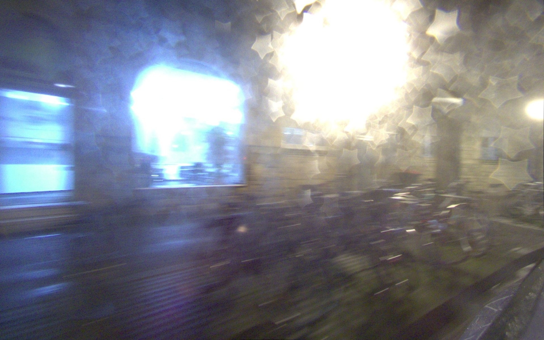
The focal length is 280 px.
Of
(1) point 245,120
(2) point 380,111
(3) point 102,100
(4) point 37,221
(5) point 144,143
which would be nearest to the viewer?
(4) point 37,221

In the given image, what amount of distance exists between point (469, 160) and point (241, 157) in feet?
35.8

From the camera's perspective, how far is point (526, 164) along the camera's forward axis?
1341 cm

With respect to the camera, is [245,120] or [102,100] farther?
[245,120]

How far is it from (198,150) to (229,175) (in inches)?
78.5

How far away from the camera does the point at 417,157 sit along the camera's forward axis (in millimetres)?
11685

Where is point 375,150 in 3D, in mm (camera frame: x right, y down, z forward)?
(4211, -598, 11038)

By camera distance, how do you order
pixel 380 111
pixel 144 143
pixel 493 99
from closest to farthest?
pixel 144 143 < pixel 380 111 < pixel 493 99

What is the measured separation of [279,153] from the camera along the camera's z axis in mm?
8455

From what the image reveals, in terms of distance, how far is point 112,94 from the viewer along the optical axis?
19.3ft

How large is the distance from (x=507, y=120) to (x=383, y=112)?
291 inches

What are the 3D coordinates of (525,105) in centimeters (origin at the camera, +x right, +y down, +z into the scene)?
(1214, -277, 1328)

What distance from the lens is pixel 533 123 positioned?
13.6m

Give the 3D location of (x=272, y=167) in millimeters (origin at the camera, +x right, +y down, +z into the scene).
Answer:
(132, 15, 8382)

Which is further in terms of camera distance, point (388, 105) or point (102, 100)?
point (388, 105)

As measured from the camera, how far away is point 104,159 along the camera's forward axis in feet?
19.0

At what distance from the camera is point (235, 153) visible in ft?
25.4

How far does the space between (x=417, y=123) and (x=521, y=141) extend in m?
6.09

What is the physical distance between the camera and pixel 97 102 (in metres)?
5.73

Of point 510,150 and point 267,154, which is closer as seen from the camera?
point 267,154

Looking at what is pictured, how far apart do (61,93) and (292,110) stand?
5959 mm

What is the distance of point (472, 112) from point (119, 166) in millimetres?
13322

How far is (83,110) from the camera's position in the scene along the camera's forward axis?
5.56 meters
